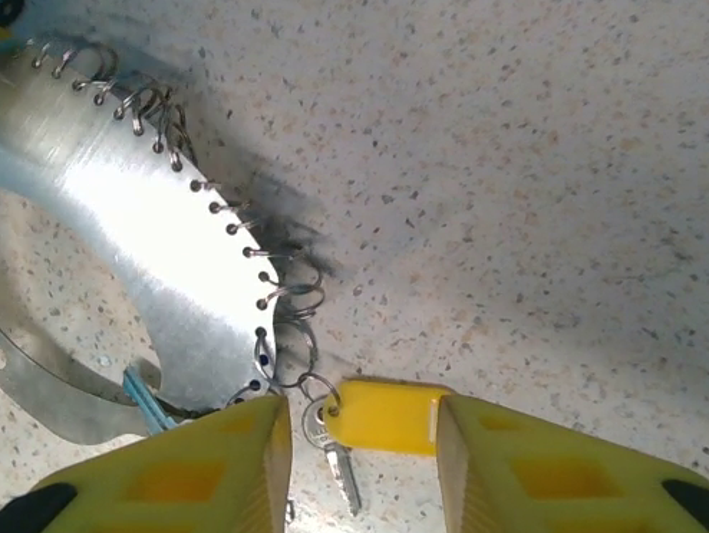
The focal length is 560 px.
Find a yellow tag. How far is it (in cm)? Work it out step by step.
Position in the image: (385, 417)
Endpoints: (381, 452), (390, 379)
Apparent span = √((390 − 381)² + (452 − 379)²) = 74 px
True span ≈ 2.4 cm
Distance = focal length × true span ÷ apparent span = 560 × 2.4 ÷ 74 = 18.2 cm
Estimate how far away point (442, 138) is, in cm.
20.2
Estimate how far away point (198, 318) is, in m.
0.199
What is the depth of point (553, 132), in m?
0.195
